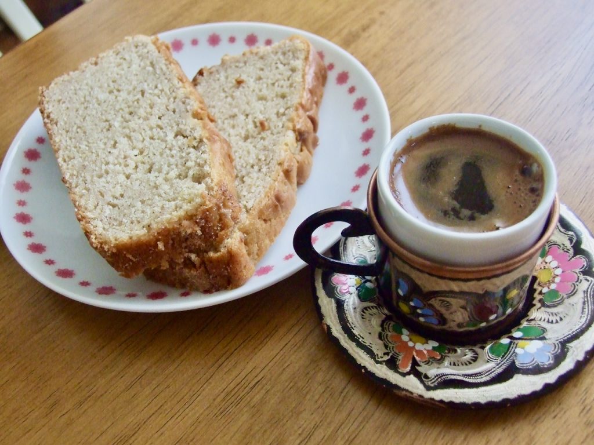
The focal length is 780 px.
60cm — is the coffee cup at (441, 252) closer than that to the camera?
yes
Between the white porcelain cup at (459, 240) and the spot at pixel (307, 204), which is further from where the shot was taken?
Looks like the spot at pixel (307, 204).
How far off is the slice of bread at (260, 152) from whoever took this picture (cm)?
33.8cm, roughly.
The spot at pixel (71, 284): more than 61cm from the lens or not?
no
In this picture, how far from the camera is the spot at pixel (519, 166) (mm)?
I'd say 256mm.
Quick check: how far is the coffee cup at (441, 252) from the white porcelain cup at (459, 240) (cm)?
Looks like 0.8cm.
